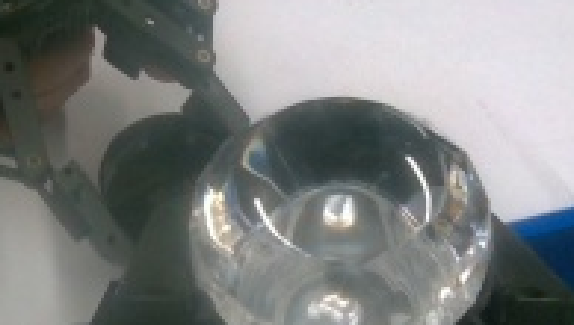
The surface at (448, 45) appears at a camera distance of 39 centimetres.
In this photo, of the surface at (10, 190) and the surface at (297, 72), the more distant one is the surface at (297, 72).
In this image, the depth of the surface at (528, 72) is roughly 37 centimetres.
